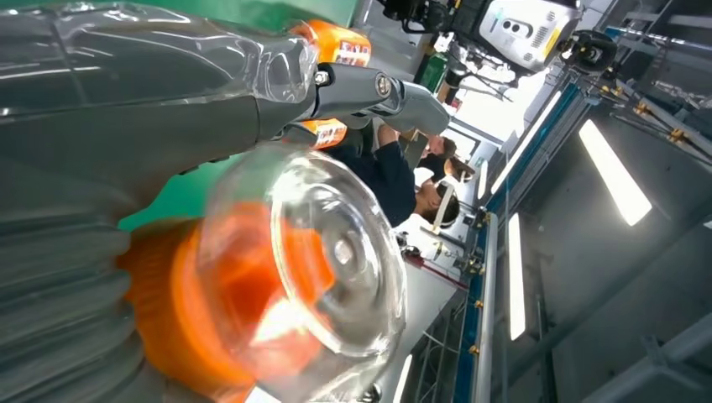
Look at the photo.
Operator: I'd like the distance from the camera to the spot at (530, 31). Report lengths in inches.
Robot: 30.1 inches
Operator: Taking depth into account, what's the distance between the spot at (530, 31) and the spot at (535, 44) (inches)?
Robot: 1.2 inches
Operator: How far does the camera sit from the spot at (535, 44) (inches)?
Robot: 30.3 inches
